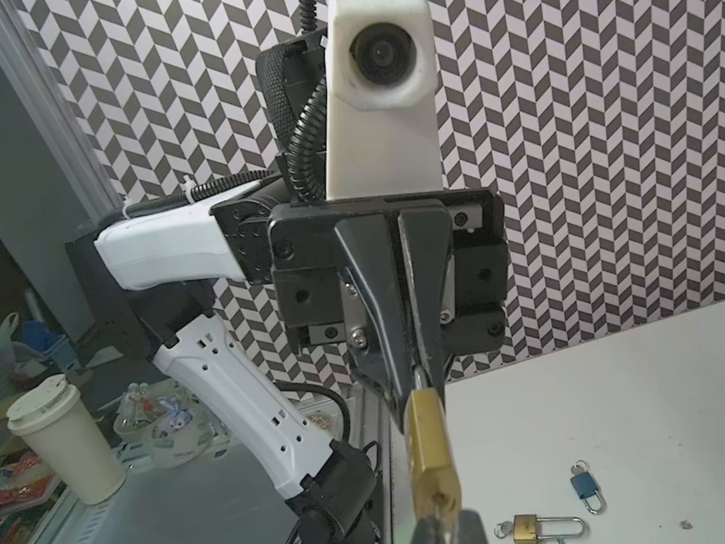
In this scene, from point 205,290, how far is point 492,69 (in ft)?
1.497

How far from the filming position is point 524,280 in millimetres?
765

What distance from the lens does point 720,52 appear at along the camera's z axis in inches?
23.90

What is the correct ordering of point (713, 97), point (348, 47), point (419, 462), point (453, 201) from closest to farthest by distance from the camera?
point (419, 462) < point (348, 47) < point (453, 201) < point (713, 97)

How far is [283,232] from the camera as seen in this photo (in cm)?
19.1

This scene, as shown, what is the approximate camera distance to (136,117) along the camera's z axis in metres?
0.669

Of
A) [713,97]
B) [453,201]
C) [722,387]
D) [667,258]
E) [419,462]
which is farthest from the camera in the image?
[667,258]

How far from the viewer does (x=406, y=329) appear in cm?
15.0

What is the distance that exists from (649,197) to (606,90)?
0.185m

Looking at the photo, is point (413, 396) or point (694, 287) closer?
point (413, 396)

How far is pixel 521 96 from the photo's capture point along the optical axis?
0.643m

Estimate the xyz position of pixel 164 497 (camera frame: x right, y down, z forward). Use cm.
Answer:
(-29.5, 32.8, 77.1)

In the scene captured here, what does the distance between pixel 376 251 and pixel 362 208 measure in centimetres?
2.9

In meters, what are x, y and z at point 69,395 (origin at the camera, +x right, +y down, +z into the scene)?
(-0.416, 0.172, 0.754)

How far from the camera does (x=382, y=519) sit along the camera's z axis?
1.952ft

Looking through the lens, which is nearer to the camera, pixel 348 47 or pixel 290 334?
pixel 348 47

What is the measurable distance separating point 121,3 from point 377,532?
2.187 ft

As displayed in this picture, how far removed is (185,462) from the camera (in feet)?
2.704

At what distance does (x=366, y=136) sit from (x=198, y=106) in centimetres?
53.9

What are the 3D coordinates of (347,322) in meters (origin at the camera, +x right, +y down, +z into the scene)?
(-0.004, 0.021, 0.203)

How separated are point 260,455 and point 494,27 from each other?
568mm

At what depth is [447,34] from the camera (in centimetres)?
61.5

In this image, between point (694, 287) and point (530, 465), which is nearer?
point (530, 465)
